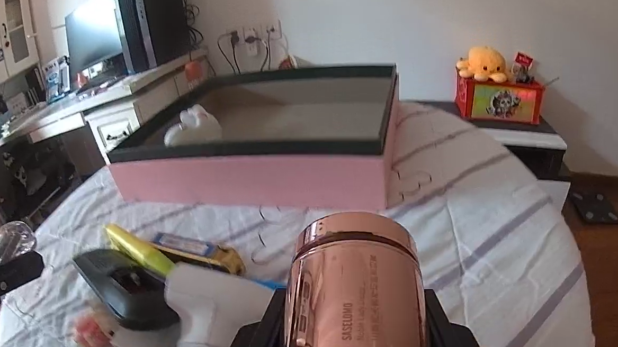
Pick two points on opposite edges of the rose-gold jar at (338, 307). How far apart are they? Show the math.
True size ≈ 4.1 cm
Edges: (286, 306), (424, 311)
Size in the image = √((424 - 286)² + (311 - 306)²) = 138 px
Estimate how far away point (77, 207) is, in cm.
28.6
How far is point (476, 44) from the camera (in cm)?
113.7
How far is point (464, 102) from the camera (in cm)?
114.0
